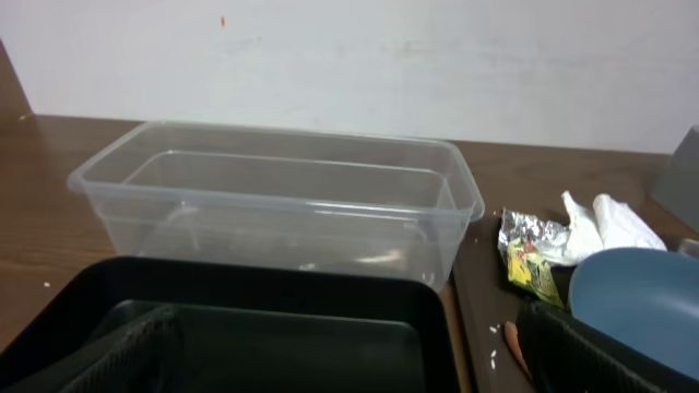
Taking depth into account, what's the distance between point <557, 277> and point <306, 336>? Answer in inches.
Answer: roughly 9.6 in
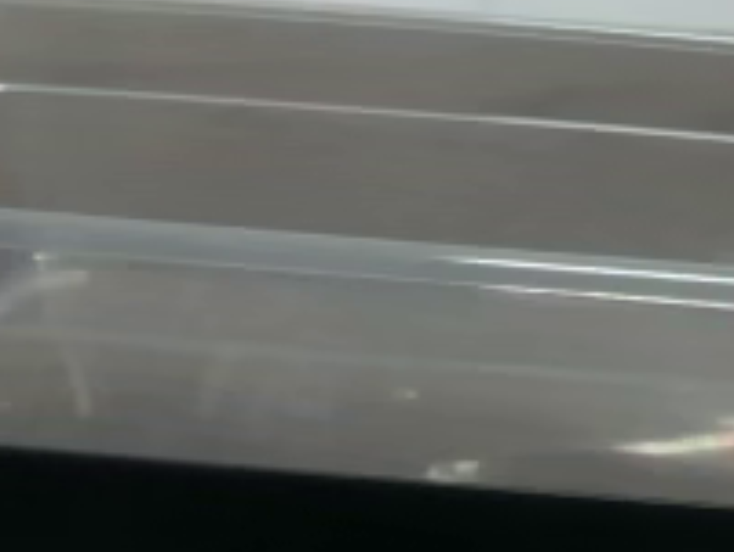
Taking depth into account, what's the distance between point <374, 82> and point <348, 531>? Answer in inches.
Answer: roughly 6.1 in
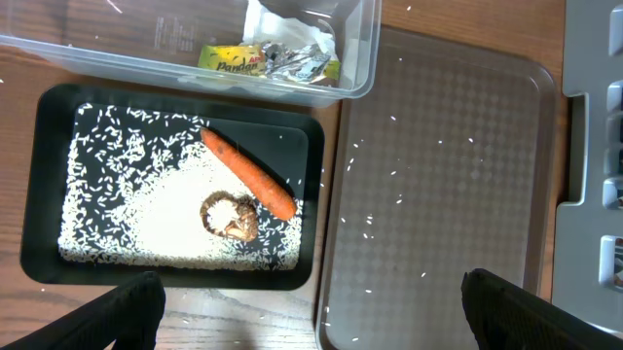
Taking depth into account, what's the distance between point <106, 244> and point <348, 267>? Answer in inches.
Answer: roughly 10.5 in
